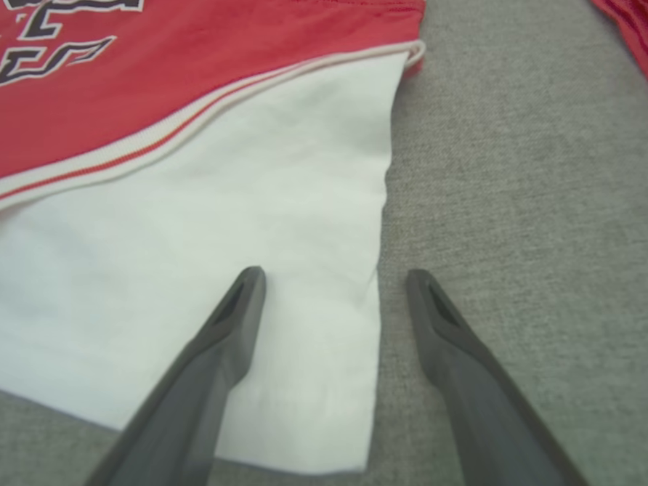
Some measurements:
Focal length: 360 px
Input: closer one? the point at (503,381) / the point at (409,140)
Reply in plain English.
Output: Weighing the point at (503,381) against the point at (409,140) for camera distance, the nearer is the point at (503,381).
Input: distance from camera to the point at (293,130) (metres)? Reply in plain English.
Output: Relative to the camera, the point at (293,130) sits at a depth of 0.121 m.
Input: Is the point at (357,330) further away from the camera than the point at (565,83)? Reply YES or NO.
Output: NO
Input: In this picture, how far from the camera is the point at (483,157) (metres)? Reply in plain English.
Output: From where the picture was taken, the point at (483,157) is about 0.114 m away.
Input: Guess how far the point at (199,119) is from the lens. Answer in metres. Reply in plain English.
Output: The camera is separated from the point at (199,119) by 0.127 m.
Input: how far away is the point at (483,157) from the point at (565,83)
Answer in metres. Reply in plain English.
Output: The point at (565,83) and the point at (483,157) sit about 0.047 m from each other.
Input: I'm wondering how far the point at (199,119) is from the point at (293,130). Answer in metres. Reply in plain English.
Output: Measured in 3D, the distance from the point at (293,130) to the point at (199,119) is 0.035 m.
